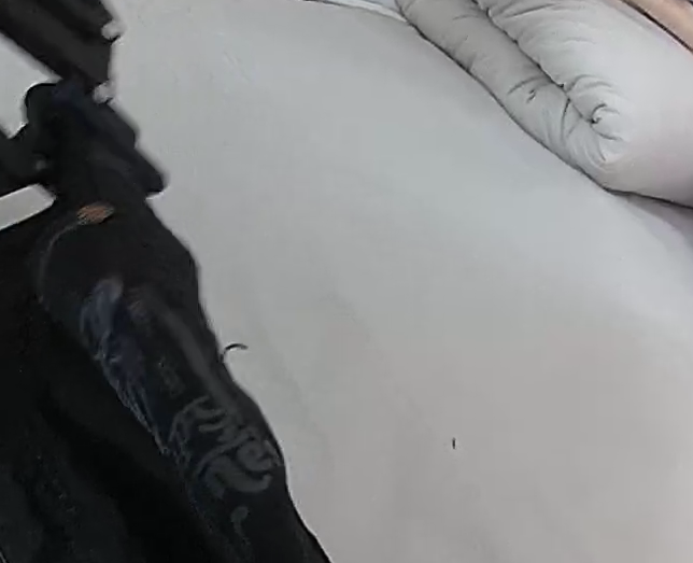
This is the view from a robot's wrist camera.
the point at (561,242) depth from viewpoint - 573 mm
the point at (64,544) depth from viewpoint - 190 mm
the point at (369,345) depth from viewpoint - 351 mm
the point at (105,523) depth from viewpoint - 201 mm
